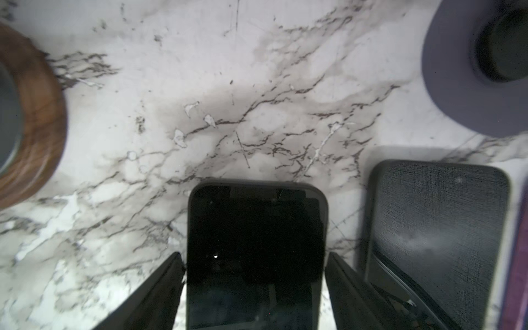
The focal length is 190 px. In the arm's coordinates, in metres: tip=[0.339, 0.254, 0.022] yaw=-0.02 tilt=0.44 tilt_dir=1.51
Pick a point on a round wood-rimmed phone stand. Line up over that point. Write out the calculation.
Round wood-rimmed phone stand: pixel (41, 149)
Spot straight below the gripper: (258, 263)
Offset right in the picture ≈ -0.111 m
Offset up in the picture ≈ 0.055 m
Picture right, in the arm's axes = (cos(yaw), sin(yaw)) = (cos(-0.02), sin(-0.02)) = (1.000, -0.020)
Picture up, in the arm's axes = (-sin(yaw), cos(yaw)) = (0.020, 1.000)
Move = offset right × picture right + offset up × picture up = -0.111 × (1.000, -0.020) + 0.055 × (0.020, 1.000) = (-0.110, 0.057) m
Goal = tip + move = (0.339, 0.254) + (-0.110, 0.057) = (0.229, 0.311) m
Distance to move = √((-0.110)² + 0.057²) = 0.124 m
Lined up already (within 0.02 m)? 0.124 ≥ 0.02, so no
